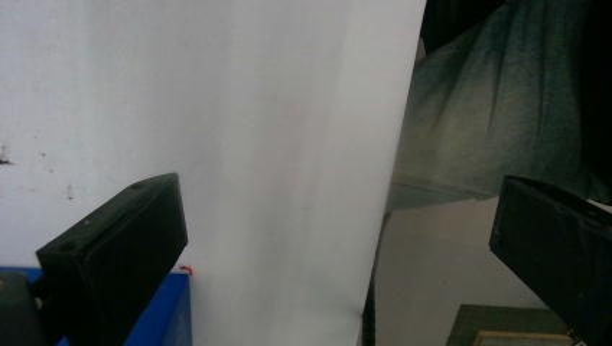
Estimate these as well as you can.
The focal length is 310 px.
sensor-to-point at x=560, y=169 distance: 33.9 cm
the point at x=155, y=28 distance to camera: 18.2 cm
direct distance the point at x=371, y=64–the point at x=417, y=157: 16.9 cm
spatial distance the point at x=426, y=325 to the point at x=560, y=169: 96.2 cm
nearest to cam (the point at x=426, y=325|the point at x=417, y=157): the point at x=417, y=157
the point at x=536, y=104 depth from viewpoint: 31.8 cm
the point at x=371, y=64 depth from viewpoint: 20.1 cm
